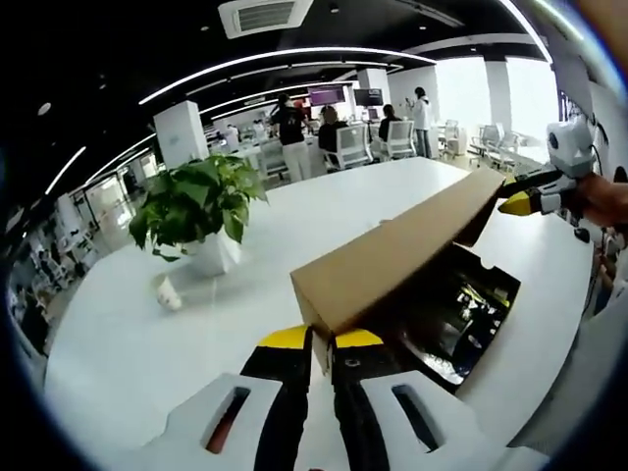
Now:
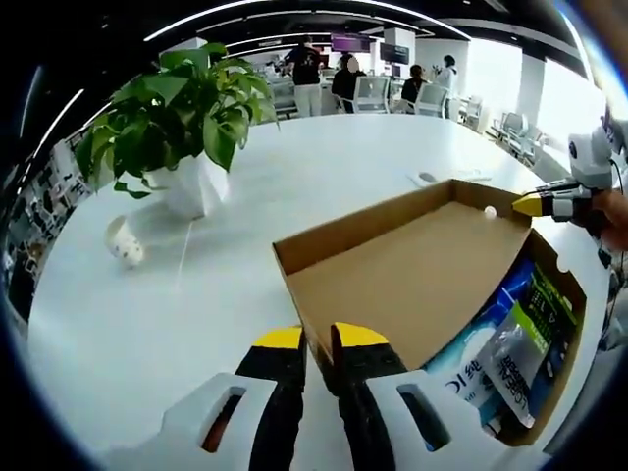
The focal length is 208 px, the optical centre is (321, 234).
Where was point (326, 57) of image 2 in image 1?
[308, 109]
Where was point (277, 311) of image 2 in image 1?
[280, 326]
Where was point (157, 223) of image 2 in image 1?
[189, 278]
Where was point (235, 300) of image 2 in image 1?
[253, 323]
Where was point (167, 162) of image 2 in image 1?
[198, 237]
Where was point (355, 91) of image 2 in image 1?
[338, 144]
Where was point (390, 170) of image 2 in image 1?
[357, 223]
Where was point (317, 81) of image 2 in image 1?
[302, 139]
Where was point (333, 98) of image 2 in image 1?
[319, 153]
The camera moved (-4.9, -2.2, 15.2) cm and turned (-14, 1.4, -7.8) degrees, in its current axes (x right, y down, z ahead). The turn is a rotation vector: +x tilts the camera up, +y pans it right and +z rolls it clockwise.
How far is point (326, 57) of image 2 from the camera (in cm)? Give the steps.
Same point in image 1: (308, 109)
Lens distortion: too large to triangulate
Estimated depth ≈ 380.7 cm
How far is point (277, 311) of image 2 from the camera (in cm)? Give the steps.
Same point in image 1: (280, 326)
Lens distortion: too large to triangulate
Estimated depth ≈ 22.3 cm
